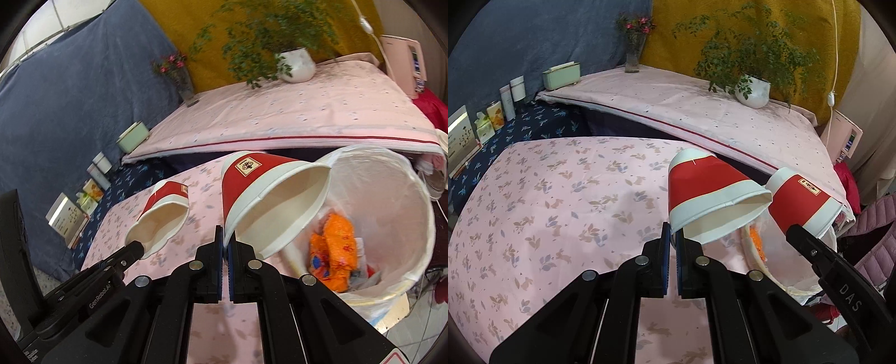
| distance from camera to pixel (212, 98) | 94 centimetres |
| pixel (373, 169) depth (from camera) | 23 centimetres |
| pixel (129, 257) farther than pixel (229, 229) by | 3 centimetres |
